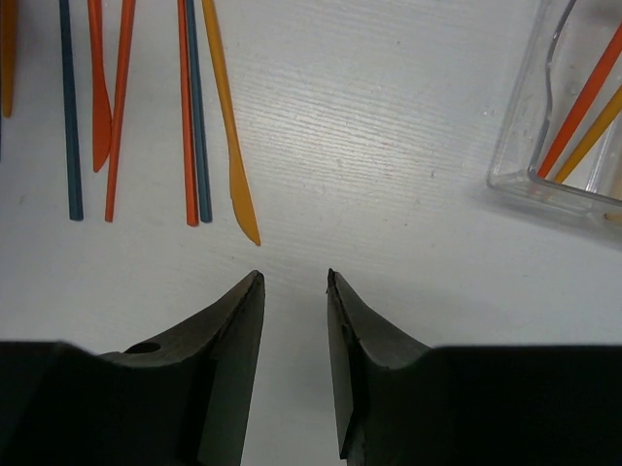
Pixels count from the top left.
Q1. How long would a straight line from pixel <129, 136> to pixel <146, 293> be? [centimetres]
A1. 11.4

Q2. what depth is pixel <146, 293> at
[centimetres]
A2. 27.7

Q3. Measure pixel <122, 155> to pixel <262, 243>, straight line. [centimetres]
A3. 11.9

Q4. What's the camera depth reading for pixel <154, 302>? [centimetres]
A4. 27.7

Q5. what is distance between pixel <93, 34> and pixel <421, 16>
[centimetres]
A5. 22.6

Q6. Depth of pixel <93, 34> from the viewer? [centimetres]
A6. 26.3

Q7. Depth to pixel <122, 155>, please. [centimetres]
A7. 27.1

